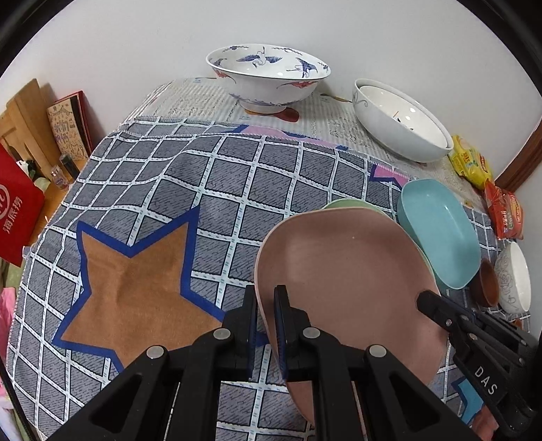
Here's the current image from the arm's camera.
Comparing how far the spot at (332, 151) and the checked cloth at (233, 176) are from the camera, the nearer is the checked cloth at (233, 176).
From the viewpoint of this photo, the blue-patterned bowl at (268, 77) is 20.6 centimetres away.
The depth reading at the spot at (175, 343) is 13.1 centimetres.
